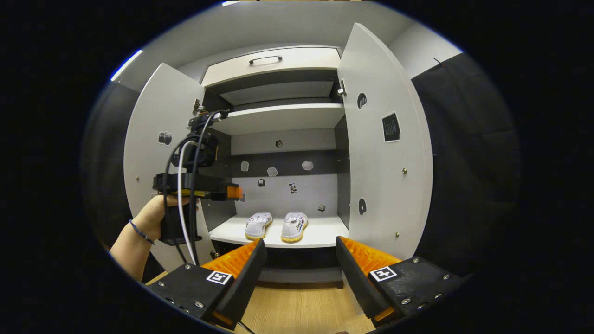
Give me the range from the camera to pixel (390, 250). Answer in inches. Around 6.2 in.
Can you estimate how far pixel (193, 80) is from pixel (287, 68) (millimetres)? About 311 mm, straight-line.
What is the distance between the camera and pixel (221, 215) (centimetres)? Its depth is about 53.3 cm.
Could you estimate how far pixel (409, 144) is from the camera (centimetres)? It's roughly 13.3 cm from the lens.
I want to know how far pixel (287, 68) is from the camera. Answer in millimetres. It's roughly 365 mm from the lens.
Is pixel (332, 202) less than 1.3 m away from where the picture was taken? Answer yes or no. Yes.
